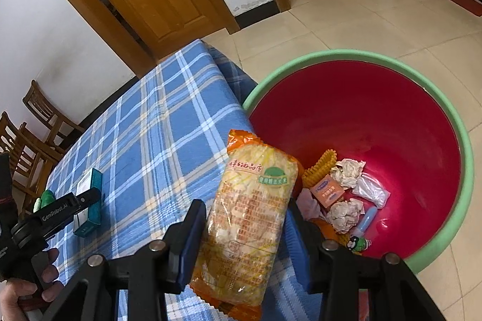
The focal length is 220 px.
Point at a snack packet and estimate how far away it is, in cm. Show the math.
Location: (246, 219)
Opposite edges: (208, 216), (280, 237)
Apparent size = sqrt((280 - 208)**2 + (237 - 216)**2) = 75 px
Physical size ~ 3.8 cm
Distance from the camera = focal length * physical size / apparent size = 220 * 3.8 / 75 = 11.1 cm
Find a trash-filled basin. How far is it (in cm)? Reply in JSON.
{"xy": [366, 106], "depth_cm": 25.8}
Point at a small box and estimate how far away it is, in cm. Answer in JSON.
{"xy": [327, 190], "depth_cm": 34.9}
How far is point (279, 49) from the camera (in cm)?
119.9
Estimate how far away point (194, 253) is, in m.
0.089
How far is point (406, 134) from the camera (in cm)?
22.6
